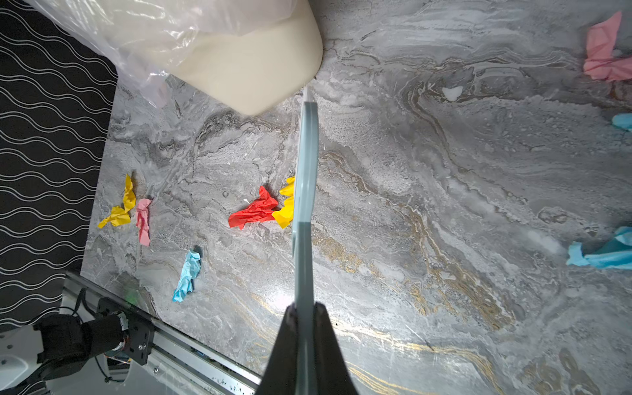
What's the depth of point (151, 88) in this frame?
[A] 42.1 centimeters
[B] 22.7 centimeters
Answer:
B
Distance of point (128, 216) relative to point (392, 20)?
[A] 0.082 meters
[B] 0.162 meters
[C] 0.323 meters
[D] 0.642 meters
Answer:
D
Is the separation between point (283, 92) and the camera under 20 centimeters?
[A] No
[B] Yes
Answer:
A
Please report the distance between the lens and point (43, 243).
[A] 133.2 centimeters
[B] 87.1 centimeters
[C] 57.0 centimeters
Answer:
C
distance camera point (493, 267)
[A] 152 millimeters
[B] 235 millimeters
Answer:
B
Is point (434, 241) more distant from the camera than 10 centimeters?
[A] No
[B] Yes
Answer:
B
